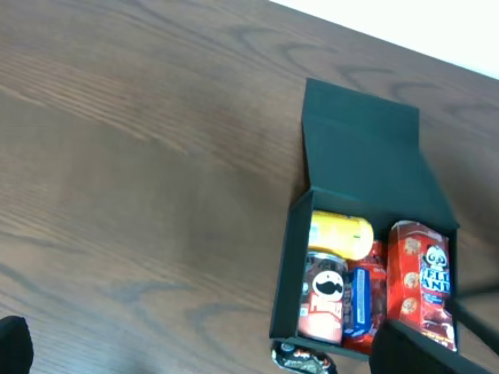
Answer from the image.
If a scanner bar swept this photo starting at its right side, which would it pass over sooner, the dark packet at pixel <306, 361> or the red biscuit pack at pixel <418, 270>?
the red biscuit pack
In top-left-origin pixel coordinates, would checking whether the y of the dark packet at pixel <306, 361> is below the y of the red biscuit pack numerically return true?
no
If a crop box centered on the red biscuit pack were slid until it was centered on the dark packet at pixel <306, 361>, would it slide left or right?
left
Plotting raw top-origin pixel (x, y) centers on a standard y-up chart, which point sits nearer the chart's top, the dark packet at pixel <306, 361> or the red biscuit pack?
the dark packet
